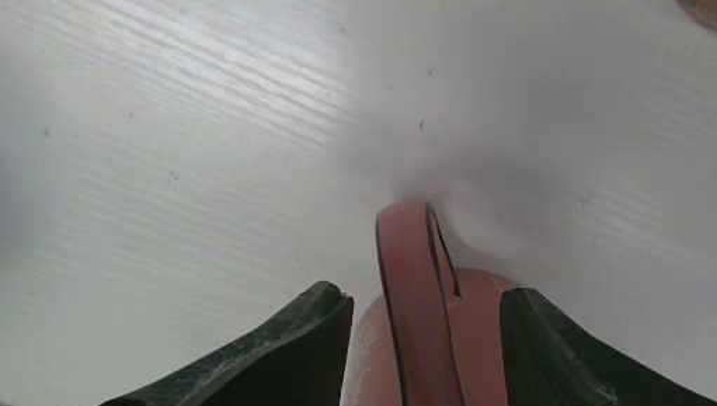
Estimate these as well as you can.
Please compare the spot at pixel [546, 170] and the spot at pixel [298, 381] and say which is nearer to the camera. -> spot at pixel [298, 381]
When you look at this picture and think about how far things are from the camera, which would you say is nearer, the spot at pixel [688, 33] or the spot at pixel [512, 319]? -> spot at pixel [512, 319]
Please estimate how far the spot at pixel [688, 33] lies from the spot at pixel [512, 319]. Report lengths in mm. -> 127
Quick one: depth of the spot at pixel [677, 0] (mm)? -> 180
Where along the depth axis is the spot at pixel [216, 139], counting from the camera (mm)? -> 218
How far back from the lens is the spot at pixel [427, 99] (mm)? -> 204
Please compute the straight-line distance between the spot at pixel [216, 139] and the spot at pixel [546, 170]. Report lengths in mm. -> 116
